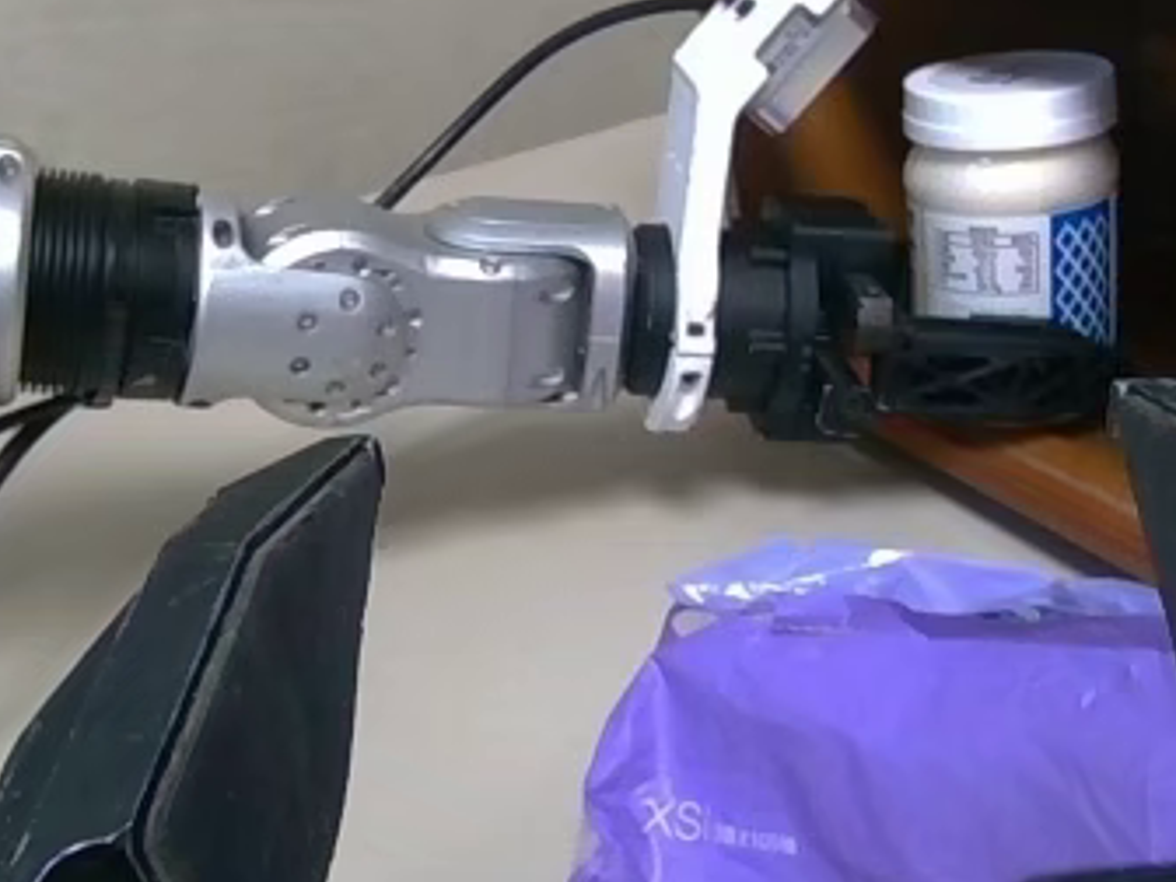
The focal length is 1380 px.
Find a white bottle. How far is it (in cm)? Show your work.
Pixel: (1016, 166)
Edge pixels: (908, 197), (1114, 197)
Size in pixels = 1114 - 908 = 206 px
Real size ~ 5.3 cm
Distance = focal length * real size / size in pixels = 1380 * 5.3 / 206 = 35.5 cm
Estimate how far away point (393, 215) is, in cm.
34.9
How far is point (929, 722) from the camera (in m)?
0.199
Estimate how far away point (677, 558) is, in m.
0.372
